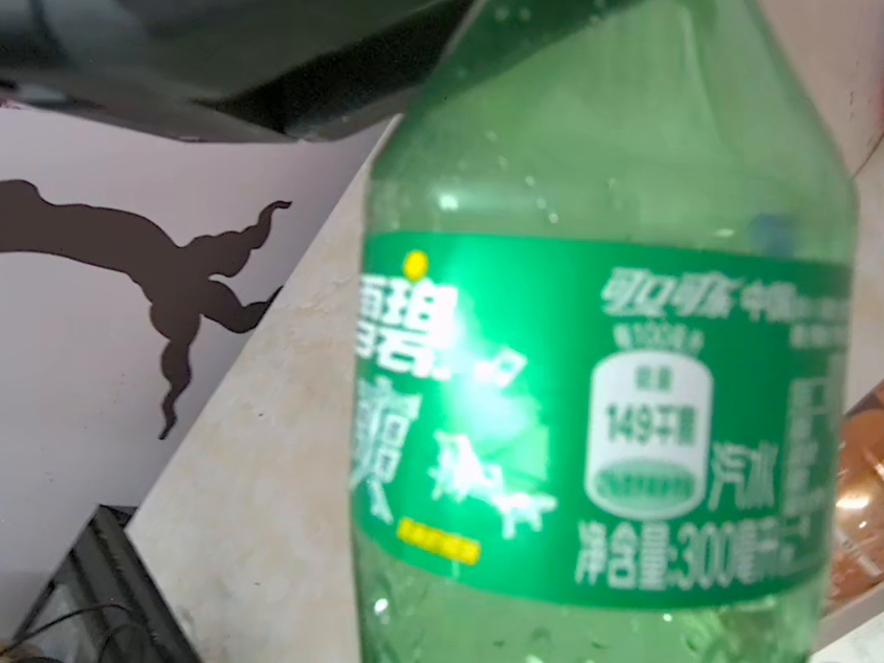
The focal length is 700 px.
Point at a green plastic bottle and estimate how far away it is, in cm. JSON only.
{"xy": [614, 197], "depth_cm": 7.0}
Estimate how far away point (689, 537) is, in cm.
6.9
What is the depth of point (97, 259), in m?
0.631
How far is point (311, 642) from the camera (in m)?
0.446
